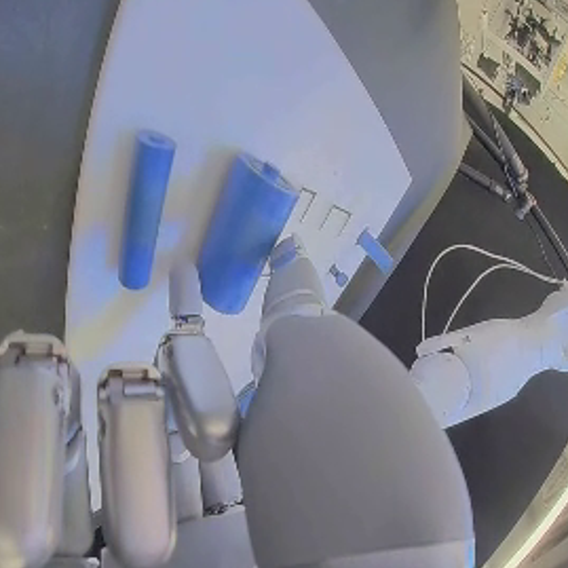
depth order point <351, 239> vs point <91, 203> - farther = point <351, 239>
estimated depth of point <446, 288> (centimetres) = 70.6
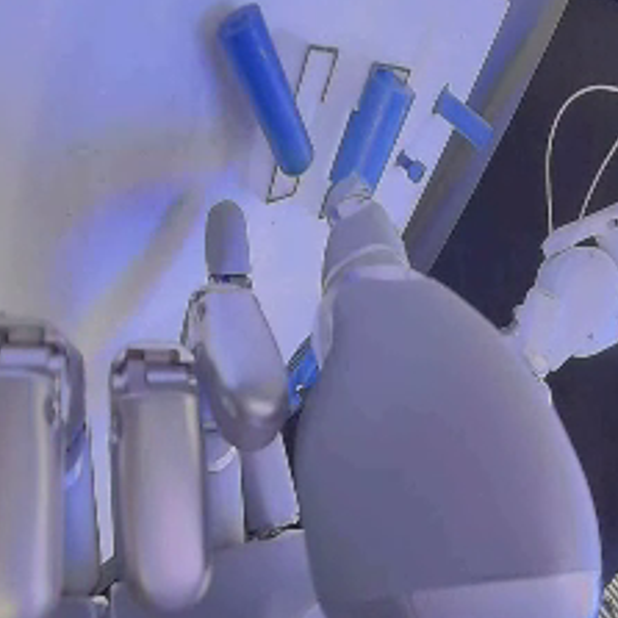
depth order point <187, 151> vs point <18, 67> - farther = point <187, 151>
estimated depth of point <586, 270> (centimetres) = 31.0
